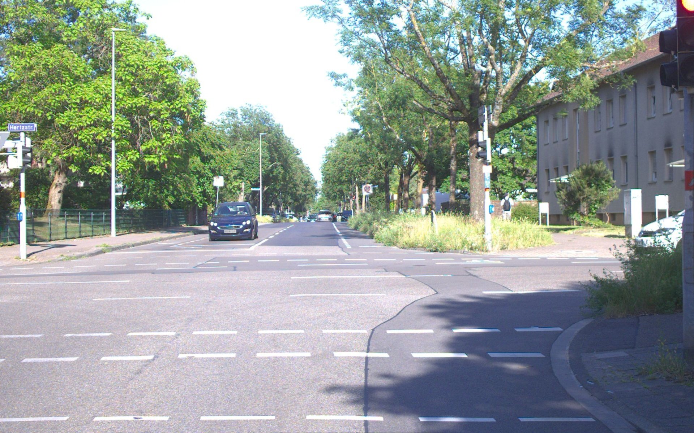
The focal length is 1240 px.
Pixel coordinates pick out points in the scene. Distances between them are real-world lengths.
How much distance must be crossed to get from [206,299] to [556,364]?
8020mm

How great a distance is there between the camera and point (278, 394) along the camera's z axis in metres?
9.33

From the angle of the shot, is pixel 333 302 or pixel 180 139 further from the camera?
pixel 180 139

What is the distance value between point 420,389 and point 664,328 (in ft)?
14.1

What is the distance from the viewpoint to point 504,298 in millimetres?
17750

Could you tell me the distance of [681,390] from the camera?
9.27 metres

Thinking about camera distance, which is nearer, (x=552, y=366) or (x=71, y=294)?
(x=552, y=366)

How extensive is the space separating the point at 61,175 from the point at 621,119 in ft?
96.2

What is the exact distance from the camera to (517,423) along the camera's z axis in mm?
8433

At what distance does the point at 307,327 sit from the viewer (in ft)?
46.0

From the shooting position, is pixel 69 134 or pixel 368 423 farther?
pixel 69 134

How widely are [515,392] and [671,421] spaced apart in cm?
159

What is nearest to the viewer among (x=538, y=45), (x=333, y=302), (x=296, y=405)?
(x=296, y=405)

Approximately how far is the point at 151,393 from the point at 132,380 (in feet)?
2.40

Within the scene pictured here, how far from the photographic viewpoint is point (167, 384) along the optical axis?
387 inches

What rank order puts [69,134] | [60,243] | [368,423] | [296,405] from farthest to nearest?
[69,134], [60,243], [296,405], [368,423]

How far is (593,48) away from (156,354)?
87.5 feet

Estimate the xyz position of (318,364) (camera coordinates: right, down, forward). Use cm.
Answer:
(-23, 133, 1082)

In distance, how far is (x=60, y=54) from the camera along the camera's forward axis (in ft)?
167

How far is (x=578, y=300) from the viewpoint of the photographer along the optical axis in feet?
57.1

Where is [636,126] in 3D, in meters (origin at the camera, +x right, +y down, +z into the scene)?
(13.28, -3.87, 56.34)

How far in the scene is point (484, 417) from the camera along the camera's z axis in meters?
8.46

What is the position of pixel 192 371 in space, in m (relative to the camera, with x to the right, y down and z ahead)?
(-1.29, 1.34, 10.49)
